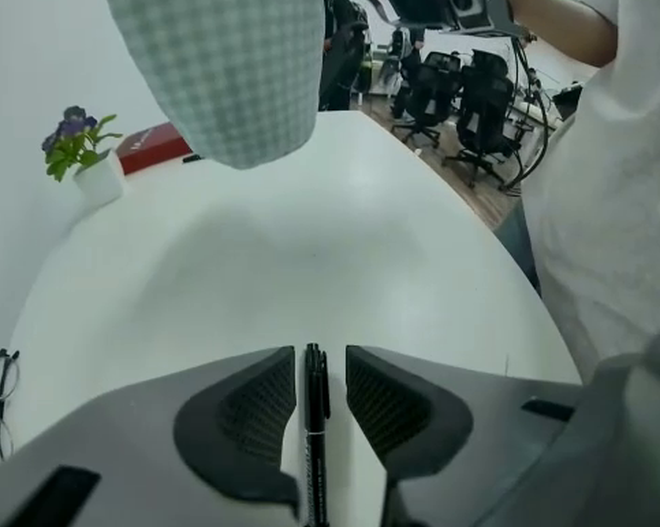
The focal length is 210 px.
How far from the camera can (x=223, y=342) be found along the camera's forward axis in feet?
0.434

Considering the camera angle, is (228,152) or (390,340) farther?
(390,340)

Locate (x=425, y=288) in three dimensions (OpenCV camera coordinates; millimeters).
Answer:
(78, 21, 162)

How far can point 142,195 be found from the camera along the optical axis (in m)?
0.226

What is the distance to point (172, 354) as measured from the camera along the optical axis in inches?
4.81

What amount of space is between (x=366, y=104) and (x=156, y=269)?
308.7 cm

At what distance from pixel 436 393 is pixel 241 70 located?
0.527 feet

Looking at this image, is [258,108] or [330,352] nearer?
[258,108]

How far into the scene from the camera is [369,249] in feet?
0.601

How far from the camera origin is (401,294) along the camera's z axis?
0.521 feet

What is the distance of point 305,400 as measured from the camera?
0.376 ft

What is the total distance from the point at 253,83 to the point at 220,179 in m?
0.195

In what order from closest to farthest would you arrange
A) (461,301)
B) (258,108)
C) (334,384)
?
(258,108), (334,384), (461,301)

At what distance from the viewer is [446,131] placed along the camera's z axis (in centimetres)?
214.4

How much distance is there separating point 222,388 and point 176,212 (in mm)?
229

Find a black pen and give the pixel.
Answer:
(314,436)

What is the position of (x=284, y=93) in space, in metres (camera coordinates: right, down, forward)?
(-0.026, -0.100, 0.097)

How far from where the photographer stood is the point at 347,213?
20.9 cm

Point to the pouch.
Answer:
(211, 34)
